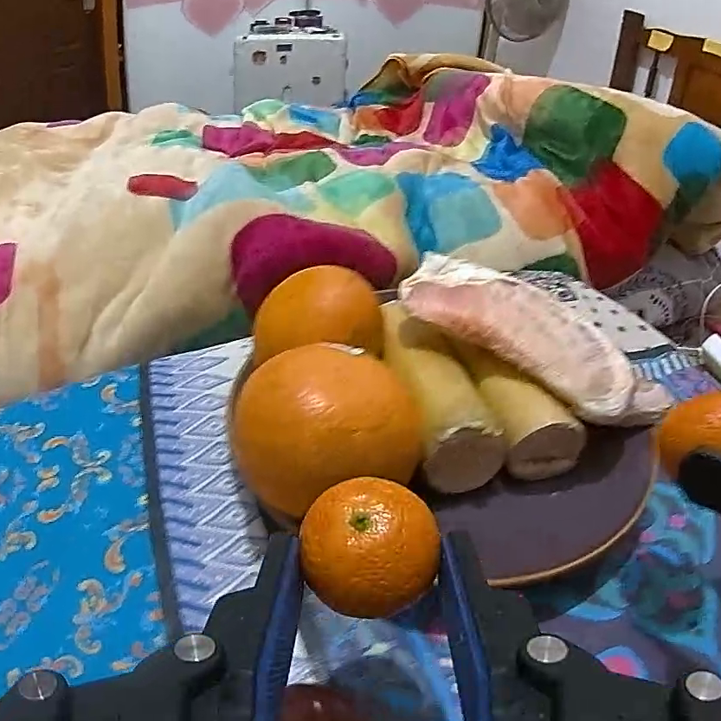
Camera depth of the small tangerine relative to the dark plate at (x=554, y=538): closer.
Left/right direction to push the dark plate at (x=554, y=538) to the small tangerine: left.
